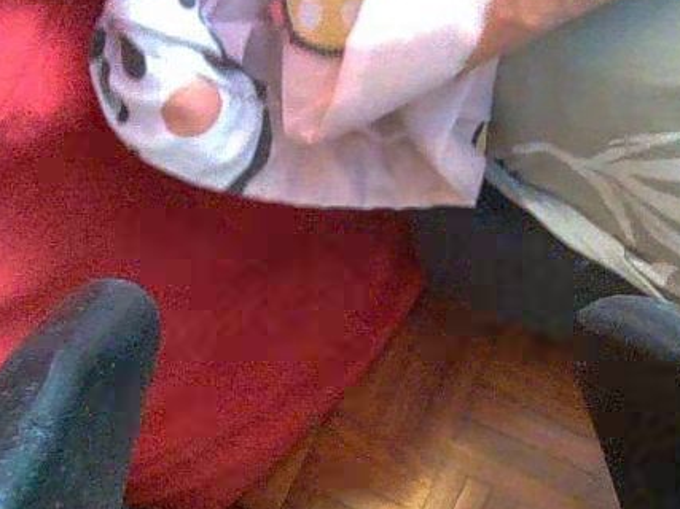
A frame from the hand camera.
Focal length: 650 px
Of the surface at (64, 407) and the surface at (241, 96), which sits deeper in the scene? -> surface at (241, 96)
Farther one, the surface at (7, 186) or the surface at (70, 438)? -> surface at (7, 186)
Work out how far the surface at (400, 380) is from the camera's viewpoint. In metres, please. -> 0.631
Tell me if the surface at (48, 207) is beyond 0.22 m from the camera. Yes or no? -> Yes.
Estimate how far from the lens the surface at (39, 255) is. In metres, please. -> 0.330
